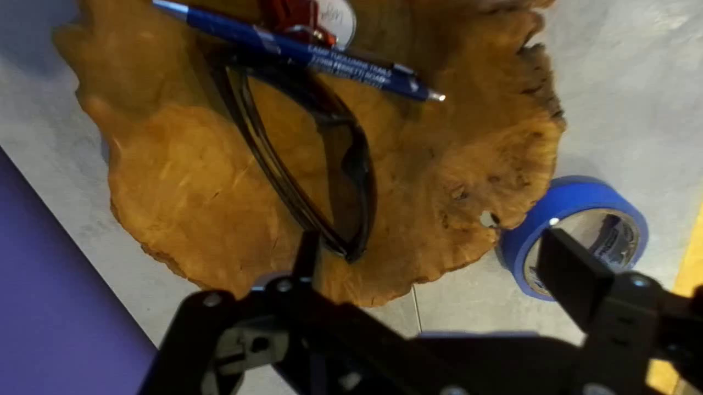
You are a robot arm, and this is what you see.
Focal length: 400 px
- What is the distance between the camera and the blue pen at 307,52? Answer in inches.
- 7.6 inches
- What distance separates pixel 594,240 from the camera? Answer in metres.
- 0.307 metres
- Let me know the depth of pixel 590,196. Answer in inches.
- 10.6 inches
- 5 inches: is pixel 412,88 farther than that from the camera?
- yes
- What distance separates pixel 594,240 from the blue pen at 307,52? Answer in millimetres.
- 255 millimetres
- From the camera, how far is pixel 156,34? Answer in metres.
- 0.193 metres
